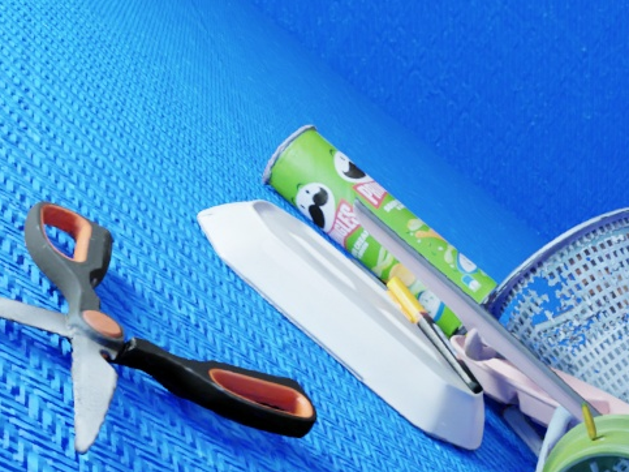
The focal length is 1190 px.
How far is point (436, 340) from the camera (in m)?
0.874
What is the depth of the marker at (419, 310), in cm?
114.4
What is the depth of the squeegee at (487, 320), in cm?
95.0
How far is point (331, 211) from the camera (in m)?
1.075
